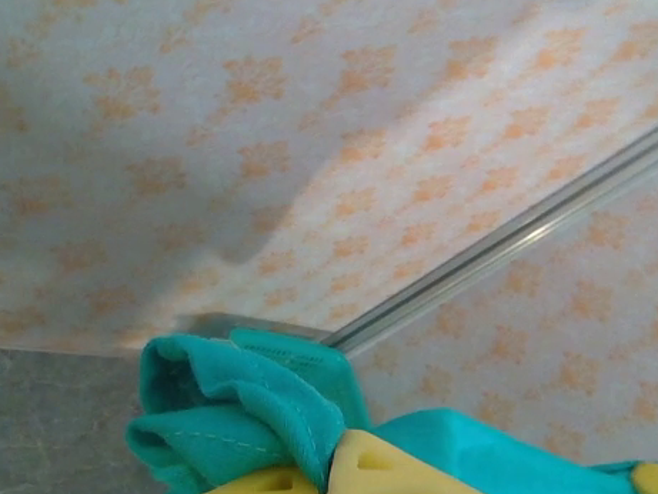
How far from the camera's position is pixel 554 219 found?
2.479 ft

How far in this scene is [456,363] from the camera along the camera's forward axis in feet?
2.68

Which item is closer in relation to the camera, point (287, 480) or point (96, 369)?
point (287, 480)

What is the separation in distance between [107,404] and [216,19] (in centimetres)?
47.1

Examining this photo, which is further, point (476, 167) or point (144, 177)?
point (476, 167)

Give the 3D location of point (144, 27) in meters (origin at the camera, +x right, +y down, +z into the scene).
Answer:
(-0.117, -0.140, 0.356)

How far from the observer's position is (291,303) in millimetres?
776

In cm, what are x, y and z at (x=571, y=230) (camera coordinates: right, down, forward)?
(32.4, -2.2, 75.6)

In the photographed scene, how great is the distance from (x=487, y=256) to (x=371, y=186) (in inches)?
10.95

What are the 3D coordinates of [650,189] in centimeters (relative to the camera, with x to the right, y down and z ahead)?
(40.1, -7.2, 70.8)

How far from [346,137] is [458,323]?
41.4cm

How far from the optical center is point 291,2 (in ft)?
1.24

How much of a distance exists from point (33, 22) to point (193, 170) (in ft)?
0.58

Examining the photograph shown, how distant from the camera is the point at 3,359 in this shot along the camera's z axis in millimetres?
579

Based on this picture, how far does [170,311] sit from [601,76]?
54.0 centimetres

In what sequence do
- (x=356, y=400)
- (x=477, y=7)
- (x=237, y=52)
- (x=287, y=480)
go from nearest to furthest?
(x=287, y=480)
(x=237, y=52)
(x=477, y=7)
(x=356, y=400)

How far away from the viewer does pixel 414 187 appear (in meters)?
0.63

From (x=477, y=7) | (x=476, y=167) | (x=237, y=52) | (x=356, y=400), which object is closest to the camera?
(x=237, y=52)

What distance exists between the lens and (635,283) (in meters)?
0.70

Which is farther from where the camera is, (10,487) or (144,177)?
(10,487)

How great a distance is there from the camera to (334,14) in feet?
1.31

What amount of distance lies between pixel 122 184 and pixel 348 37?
22.0cm

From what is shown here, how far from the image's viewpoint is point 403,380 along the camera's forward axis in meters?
0.86
